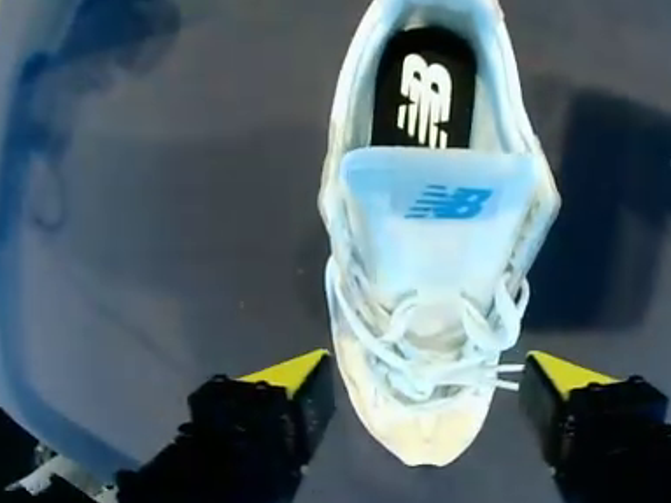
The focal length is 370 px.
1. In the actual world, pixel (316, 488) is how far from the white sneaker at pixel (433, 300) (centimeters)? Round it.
25 centimetres
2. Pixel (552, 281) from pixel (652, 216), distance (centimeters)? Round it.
10 centimetres
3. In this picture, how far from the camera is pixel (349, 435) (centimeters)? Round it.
27 centimetres
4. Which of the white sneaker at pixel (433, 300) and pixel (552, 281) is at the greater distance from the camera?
pixel (552, 281)
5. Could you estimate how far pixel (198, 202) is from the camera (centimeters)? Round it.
27 centimetres
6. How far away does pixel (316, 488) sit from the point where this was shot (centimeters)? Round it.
29 centimetres
